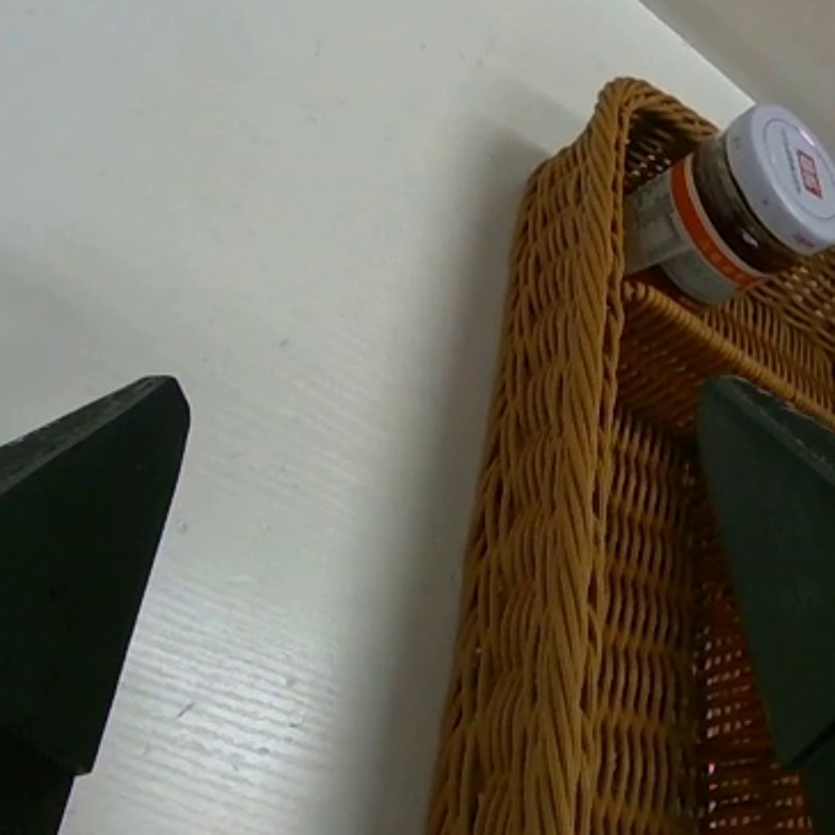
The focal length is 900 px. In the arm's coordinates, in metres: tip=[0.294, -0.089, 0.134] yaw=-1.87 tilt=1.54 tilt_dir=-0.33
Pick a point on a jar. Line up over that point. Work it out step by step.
Jar: pixel (753, 204)
Spot straight below the gripper: (152, 590)
Gap right in the image ≈ 0.154 m
Gap up in the image ≈ 0.145 m
Image right, in the arm's axes = (cos(yaw), sin(yaw)) = (cos(-1.87), sin(-1.87)) = (-0.295, -0.956)
Image up, in the arm's axes = (-sin(yaw), cos(yaw)) = (0.956, -0.295)
Move = gap right × image right + gap up × image up = 0.154 × (-0.295, -0.956) + 0.145 × (0.956, -0.295) = (0.093, -0.190) m
New position = tip + move = (0.294, -0.089) + (0.093, -0.190) = (0.387, -0.279) m
Length of the move = √(0.093² + (-0.190)²) = 0.212 m
Already lined up (within 0.02 m)? 0.212 ≥ 0.02, so no
